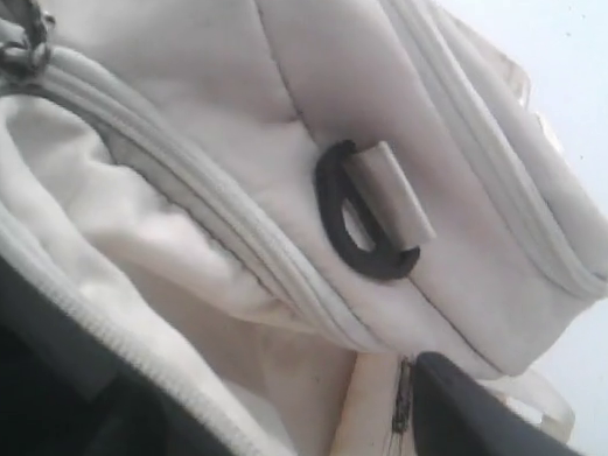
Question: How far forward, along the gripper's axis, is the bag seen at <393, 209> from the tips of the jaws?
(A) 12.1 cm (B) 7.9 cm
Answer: (B) 7.9 cm

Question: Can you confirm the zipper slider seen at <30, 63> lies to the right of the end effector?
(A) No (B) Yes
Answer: (A) No

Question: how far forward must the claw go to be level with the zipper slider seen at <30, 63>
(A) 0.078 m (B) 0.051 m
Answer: (B) 0.051 m

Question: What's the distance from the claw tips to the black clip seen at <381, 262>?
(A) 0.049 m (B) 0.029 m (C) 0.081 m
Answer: (C) 0.081 m

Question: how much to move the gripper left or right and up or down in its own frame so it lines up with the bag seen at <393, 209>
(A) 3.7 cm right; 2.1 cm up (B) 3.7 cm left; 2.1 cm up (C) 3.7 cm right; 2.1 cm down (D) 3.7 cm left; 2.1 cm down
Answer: (A) 3.7 cm right; 2.1 cm up

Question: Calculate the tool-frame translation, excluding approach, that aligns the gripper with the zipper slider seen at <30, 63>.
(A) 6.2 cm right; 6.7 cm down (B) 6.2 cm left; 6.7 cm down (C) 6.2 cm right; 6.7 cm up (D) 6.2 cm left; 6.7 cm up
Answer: (D) 6.2 cm left; 6.7 cm up

